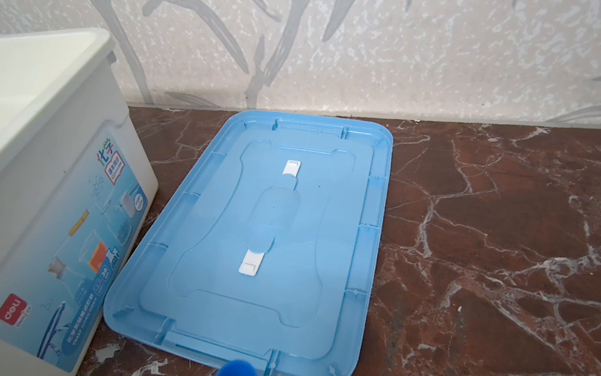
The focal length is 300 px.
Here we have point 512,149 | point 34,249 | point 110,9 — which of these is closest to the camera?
point 34,249

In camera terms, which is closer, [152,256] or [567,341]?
[567,341]

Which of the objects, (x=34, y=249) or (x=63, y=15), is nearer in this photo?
(x=34, y=249)

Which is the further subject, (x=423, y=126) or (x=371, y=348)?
(x=423, y=126)

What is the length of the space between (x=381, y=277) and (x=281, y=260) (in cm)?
10.4

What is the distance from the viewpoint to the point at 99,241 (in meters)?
0.283

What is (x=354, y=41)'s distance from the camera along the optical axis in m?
0.458

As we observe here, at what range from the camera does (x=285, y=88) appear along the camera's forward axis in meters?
0.526

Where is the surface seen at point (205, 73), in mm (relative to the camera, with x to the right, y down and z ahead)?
(-161, -178, 540)

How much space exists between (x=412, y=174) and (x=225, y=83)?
346mm

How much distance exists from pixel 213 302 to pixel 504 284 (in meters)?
0.279

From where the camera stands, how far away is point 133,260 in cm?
31.8

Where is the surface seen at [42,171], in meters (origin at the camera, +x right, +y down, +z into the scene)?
(-0.186, -0.010, 0.225)

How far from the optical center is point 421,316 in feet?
0.881

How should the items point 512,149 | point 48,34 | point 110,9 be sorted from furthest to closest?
point 110,9 → point 512,149 → point 48,34

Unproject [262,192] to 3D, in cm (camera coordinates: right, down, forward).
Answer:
(-4.6, 0.7, 38.1)

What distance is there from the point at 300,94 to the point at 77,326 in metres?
0.418

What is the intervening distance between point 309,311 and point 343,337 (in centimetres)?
3.8

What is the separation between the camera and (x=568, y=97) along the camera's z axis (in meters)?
0.442

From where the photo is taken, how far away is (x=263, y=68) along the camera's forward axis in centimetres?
51.1

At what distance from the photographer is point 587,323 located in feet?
0.823

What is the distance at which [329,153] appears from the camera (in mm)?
422
